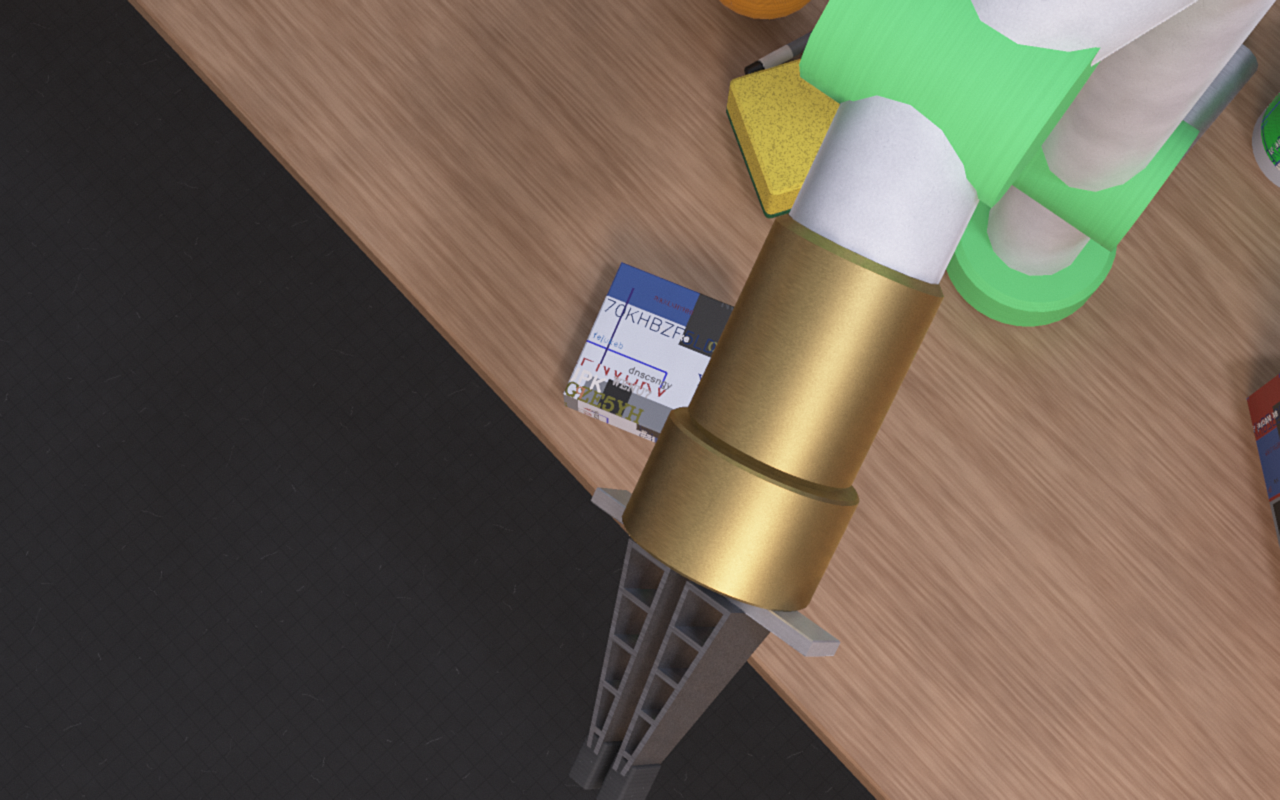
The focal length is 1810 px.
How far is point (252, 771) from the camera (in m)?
1.86
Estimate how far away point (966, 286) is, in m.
0.99
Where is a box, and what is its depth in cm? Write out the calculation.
Position in the image: (645, 352)
Endpoints: (615, 426), (677, 284)
Apparent span = sqrt((677 - 615)**2 + (426 - 284)**2) = 155 px
Real span ~ 8.5 cm
Depth = focal length * real span / apparent span = 1810 * 8.5 / 155 = 99.3 cm
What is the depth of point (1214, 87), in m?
1.02
